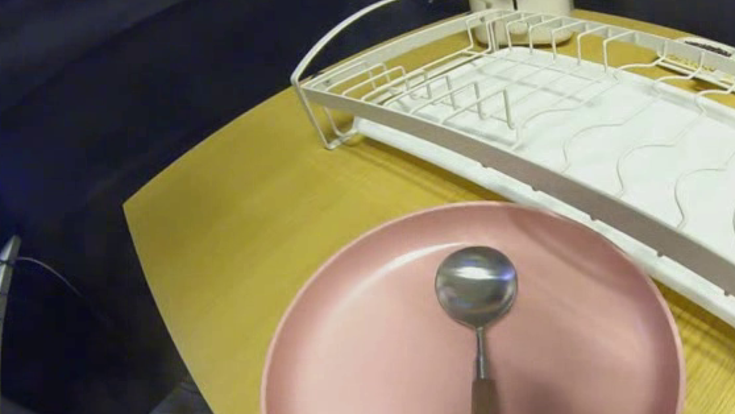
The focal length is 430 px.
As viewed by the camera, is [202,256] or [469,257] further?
[202,256]

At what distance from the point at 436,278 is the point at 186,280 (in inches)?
8.83

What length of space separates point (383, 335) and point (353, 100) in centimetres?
19.1

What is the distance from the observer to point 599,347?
168 mm

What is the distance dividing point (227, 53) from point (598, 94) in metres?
0.778

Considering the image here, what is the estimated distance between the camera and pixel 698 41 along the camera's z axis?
1.459 feet

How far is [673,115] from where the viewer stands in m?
0.298

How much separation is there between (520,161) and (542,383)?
0.397 ft

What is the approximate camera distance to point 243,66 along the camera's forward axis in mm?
891

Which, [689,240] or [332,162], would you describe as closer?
[689,240]

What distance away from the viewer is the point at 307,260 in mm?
301

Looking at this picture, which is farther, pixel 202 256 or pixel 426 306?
pixel 202 256

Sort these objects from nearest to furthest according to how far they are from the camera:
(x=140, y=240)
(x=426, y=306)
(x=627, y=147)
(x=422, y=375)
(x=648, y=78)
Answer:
(x=422, y=375) → (x=426, y=306) → (x=627, y=147) → (x=648, y=78) → (x=140, y=240)

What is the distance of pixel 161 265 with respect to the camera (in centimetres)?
37.4

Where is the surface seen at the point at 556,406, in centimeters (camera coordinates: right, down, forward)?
(8.1, 9.9, 15.6)

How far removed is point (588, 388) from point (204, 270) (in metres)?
0.298

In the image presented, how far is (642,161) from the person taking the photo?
266mm

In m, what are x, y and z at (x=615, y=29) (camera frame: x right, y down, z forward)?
(0.198, -0.205, 0.321)

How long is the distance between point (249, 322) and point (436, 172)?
0.182m

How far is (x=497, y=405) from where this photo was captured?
16.2 cm

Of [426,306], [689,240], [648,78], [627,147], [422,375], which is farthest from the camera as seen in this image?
[648,78]

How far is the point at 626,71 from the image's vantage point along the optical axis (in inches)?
14.51

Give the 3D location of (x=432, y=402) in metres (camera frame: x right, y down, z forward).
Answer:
(0.027, 0.104, 0.180)
